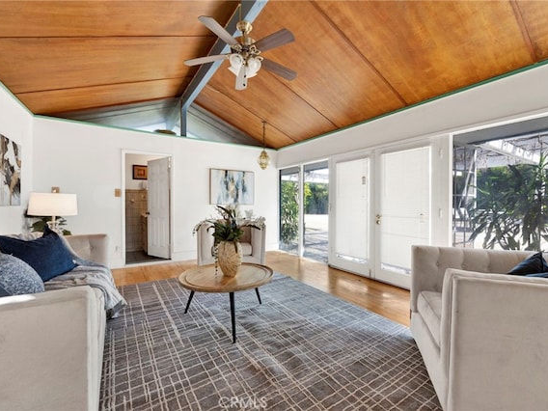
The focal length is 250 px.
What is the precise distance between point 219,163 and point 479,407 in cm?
509

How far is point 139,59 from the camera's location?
3.09 m

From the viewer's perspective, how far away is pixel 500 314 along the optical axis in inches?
42.5

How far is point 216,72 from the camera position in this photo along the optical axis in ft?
13.1

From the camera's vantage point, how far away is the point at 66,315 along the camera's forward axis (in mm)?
1076

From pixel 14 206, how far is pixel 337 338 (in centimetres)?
396

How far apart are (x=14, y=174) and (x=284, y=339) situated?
3644 millimetres

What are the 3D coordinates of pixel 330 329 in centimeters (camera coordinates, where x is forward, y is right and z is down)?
(224, 51, 111)

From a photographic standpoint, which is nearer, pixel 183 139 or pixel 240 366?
pixel 240 366

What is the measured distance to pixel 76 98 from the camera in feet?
12.5

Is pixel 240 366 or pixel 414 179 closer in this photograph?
pixel 240 366

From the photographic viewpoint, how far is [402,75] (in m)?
2.83

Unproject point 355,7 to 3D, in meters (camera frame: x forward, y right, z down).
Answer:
(2.26, 0.75, -1.80)

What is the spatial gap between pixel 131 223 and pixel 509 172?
268 inches

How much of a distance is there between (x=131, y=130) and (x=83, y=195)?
1331 mm

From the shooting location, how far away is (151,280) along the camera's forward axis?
147 inches

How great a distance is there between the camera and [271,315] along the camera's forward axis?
252 centimetres

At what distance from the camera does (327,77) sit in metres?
3.25

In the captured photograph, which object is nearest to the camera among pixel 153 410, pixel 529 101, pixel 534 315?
pixel 534 315

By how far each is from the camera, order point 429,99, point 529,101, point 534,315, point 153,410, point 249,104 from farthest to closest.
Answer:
point 249,104, point 429,99, point 529,101, point 153,410, point 534,315

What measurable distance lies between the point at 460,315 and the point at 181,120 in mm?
5185

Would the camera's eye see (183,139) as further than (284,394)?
Yes

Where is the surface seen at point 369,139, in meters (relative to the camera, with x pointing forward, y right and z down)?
(3.77, 1.46, -1.00)
